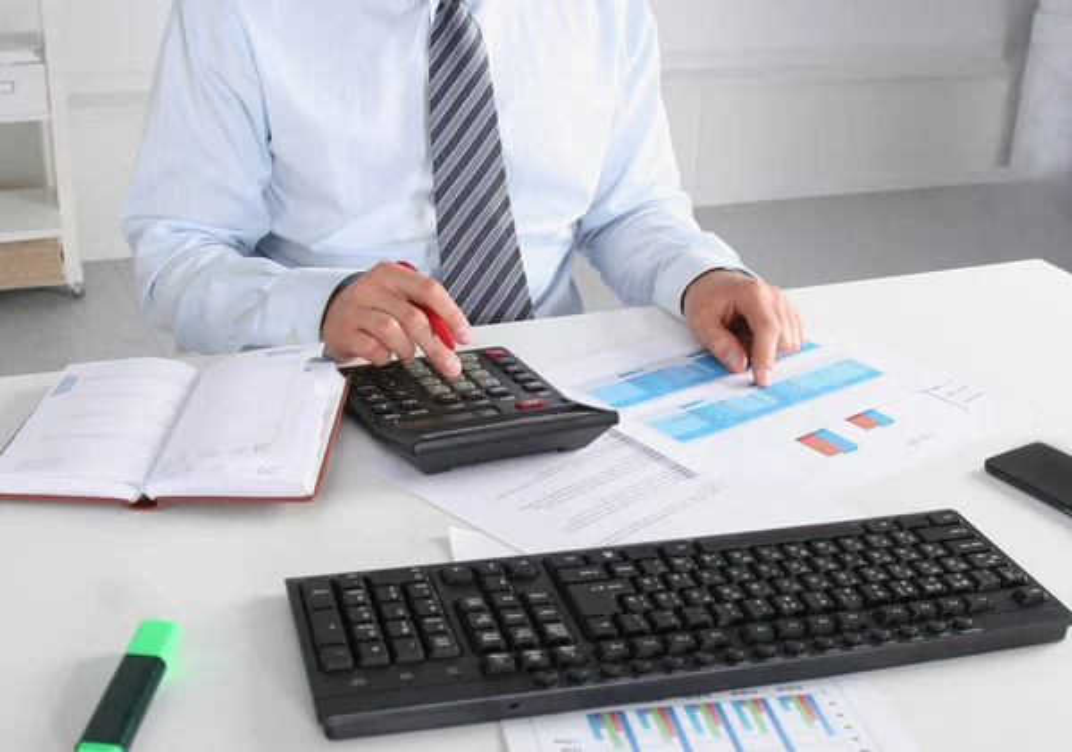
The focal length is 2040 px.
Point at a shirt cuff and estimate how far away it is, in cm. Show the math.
Location: (686, 277)
Opposite edges: (653, 299), (726, 259)
Size in the image = √((726 − 653)² + (299 − 259)²) = 83 px
Real size ≈ 7.2 cm
Depth = focal length × real size / size in the image = 2040 × 7.2 / 83 = 177.0 cm
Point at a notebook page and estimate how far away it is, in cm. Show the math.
Location: (247, 426)
Opposite edges: (152, 495), (333, 367)
Size in the image = √((333 − 152)² + (495 − 367)²) = 222 px
Real size ≈ 15.5 cm
Depth = focal length × real size / size in the image = 2040 × 15.5 / 222 = 142.4 cm
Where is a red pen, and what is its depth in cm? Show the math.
Location: (433, 315)
Opposite edges: (402, 261), (452, 349)
Size in the image = √((452 − 402)² + (349 − 261)²) = 101 px
Real size ≈ 7.5 cm
Depth = focal length × real size / size in the image = 2040 × 7.5 / 101 = 151.5 cm
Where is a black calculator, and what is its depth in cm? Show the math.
Location: (470, 411)
Opposite edges: (349, 401), (617, 422)
Size in the image = √((617 − 349)² + (422 − 401)²) = 269 px
Real size ≈ 19.3 cm
Depth = focal length × real size / size in the image = 2040 × 19.3 / 269 = 146.4 cm
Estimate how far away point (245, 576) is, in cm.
131.0
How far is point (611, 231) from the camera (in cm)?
200.7
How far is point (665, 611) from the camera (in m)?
1.24
